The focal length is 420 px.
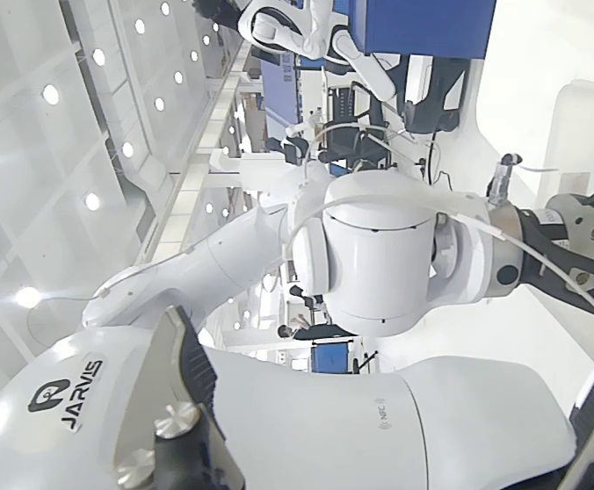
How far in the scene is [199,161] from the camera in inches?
267.23

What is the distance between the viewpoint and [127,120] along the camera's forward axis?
6.232 m

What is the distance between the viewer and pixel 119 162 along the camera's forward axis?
618.3 cm

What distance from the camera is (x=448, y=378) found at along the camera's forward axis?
471mm

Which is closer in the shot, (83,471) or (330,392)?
(83,471)

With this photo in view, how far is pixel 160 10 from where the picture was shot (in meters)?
6.963

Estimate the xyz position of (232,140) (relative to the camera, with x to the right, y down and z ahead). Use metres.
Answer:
(-0.884, -1.577, 6.808)

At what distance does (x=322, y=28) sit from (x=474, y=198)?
193.7 cm

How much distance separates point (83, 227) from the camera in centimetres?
546.9

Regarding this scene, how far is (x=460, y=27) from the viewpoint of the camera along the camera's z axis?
1.263m

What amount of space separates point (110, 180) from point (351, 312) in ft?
20.108

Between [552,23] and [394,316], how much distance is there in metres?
0.453

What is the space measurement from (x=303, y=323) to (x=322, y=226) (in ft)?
12.366

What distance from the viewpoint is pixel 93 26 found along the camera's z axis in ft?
18.724

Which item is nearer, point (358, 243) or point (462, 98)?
point (358, 243)

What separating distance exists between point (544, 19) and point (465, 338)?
6.806ft

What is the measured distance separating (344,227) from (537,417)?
37.1 centimetres

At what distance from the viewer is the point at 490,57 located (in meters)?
0.645

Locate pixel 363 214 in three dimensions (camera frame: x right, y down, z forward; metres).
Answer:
(0.043, -0.019, 0.257)

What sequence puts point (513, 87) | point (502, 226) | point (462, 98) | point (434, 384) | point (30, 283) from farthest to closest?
point (30, 283)
point (462, 98)
point (513, 87)
point (434, 384)
point (502, 226)

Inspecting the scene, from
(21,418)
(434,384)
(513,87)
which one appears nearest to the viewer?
(21,418)

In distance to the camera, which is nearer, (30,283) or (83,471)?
(83,471)

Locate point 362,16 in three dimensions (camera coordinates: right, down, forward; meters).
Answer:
(0.207, -0.694, 1.311)
